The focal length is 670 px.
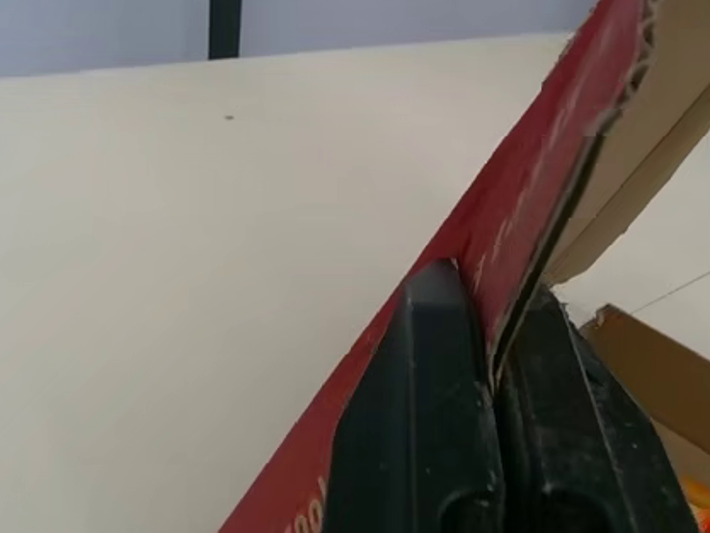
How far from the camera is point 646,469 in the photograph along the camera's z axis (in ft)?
0.20

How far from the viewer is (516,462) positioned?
0.203 feet

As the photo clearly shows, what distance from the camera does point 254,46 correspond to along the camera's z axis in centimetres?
73.6

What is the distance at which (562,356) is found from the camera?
0.07m

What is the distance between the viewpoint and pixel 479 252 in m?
0.08

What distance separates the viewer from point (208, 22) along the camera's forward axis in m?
0.69

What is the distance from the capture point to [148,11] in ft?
2.16

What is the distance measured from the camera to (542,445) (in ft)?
0.20

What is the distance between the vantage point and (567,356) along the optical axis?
69mm

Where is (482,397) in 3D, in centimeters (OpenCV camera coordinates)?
(1.2, 1.3, 6.5)

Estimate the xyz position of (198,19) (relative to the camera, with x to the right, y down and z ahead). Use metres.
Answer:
(-0.161, -0.254, 0.687)
